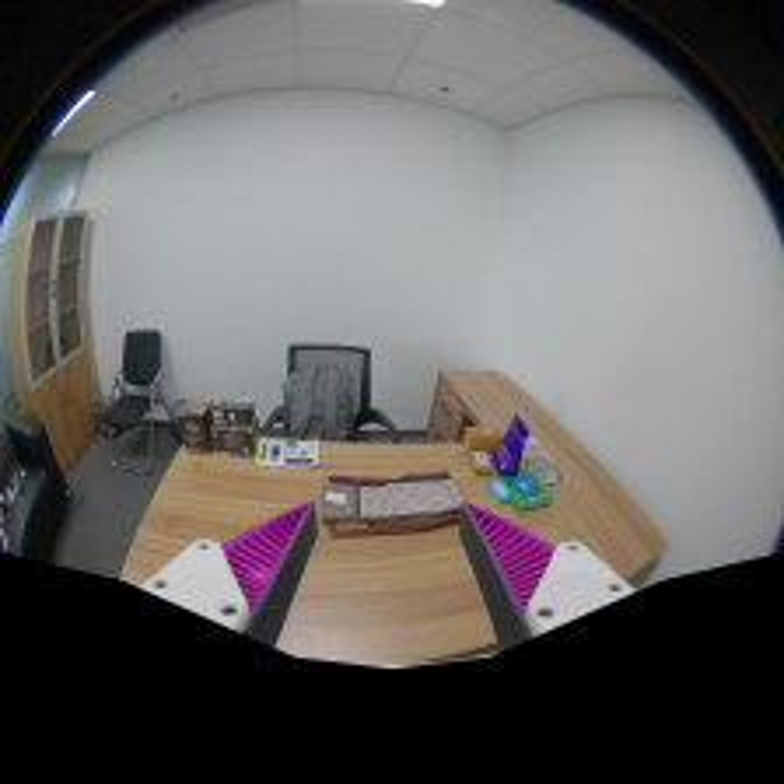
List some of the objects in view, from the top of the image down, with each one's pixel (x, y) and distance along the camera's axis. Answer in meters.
- black mesh office chair: [141, 358]; 1.562 m
- black mesh office chair: [355, 362]; 1.517 m
- gray backpack: [316, 400]; 1.347 m
- brown box: [225, 411]; 0.779 m
- wooden cabinet: [449, 414]; 1.619 m
- brown box: [194, 418]; 0.753 m
- brown box: [229, 439]; 0.810 m
- brown box: [477, 439]; 1.018 m
- brown box: [481, 460]; 0.964 m
- green packet: [526, 491]; 0.835 m
- brown folded cloth: [418, 502]; 0.772 m

